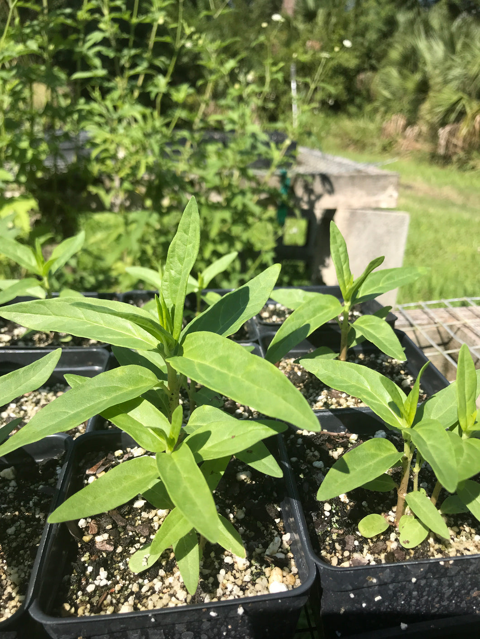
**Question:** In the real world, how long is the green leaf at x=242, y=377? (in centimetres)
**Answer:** 4.6 cm

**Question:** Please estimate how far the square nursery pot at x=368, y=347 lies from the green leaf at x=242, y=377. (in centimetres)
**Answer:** 18.3 cm

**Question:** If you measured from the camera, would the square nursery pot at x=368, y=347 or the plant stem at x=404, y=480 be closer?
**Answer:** The plant stem

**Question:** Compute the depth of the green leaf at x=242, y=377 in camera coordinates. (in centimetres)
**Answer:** 17.5 cm

